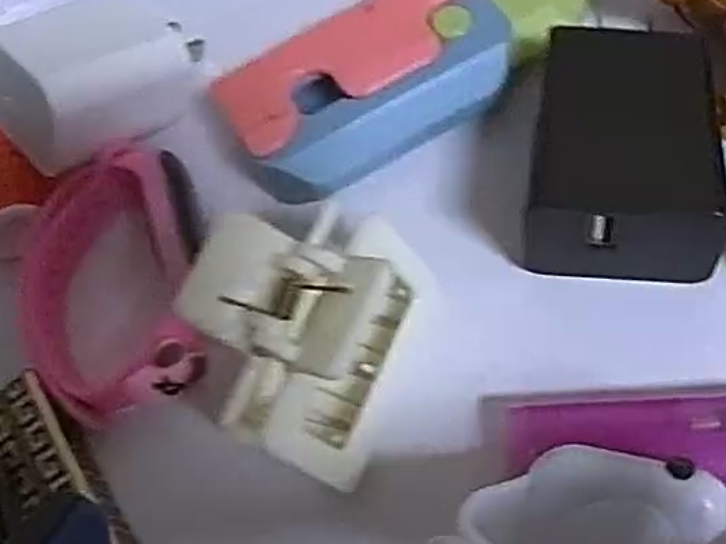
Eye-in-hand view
If the pink watch is tapped gently on its left side as the camera sees it, so it shifts a bit, are the black block seen at (626, 195) and the pink watch closer together or further apart afterwards?
Closer together.
If motion from the black block seen at (626, 195)'s position to the pink watch's position continued one more equal step, would it end up to the right or left of the pink watch?
Left.
